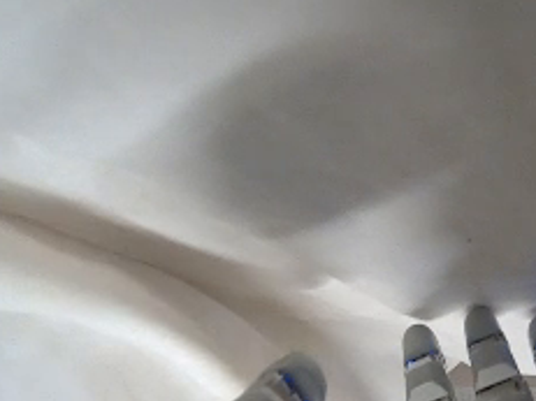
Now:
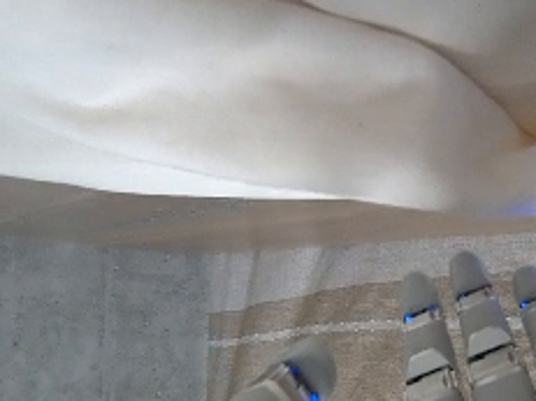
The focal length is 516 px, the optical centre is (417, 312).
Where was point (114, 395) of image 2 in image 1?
out of view
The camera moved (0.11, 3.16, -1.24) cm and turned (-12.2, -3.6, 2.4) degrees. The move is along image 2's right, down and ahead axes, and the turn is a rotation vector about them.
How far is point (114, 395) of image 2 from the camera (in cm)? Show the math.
Same point in image 1: out of view, so can't triangulate
Depth ≈ 89.9 cm
